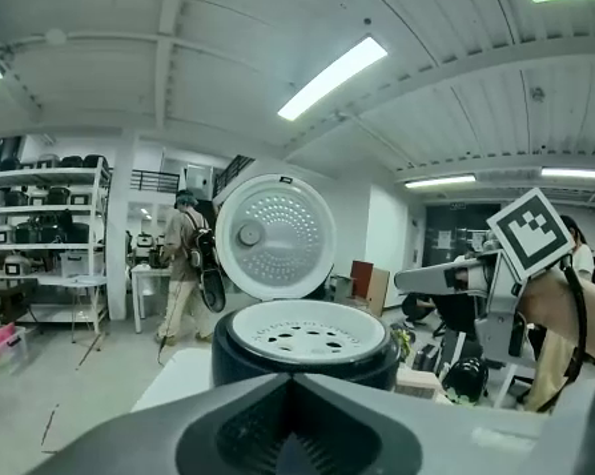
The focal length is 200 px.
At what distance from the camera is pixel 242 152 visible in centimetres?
313.4

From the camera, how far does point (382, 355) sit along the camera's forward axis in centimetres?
18.8

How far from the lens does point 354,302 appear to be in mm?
2889

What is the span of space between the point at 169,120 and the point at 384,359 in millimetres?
3496

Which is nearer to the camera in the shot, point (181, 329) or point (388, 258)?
point (181, 329)

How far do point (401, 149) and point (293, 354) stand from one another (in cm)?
363.2

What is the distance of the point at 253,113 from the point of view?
256.4 centimetres

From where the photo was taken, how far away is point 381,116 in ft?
7.660

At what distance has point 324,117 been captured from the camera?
8.391 feet

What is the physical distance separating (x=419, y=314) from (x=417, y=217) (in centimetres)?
255.2

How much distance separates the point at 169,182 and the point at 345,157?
6.379 meters

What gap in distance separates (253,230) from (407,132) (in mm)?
3056

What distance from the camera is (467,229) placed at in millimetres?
3935

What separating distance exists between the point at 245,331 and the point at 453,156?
390.9 cm

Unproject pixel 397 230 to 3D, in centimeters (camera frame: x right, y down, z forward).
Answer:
(203.8, -18.1, 395.2)

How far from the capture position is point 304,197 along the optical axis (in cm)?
45.0

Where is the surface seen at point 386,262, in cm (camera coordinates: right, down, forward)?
(174.5, 45.5, 375.1)

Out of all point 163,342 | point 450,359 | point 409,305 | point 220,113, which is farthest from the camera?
point 409,305

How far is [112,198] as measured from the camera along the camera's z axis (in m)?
2.066

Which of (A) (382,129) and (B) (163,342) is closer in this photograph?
(B) (163,342)

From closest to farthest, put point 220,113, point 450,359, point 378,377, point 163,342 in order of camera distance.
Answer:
point 378,377 → point 450,359 → point 163,342 → point 220,113

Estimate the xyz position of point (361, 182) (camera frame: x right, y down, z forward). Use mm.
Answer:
(1155, -1012, 3628)

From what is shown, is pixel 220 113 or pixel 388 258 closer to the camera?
pixel 220 113
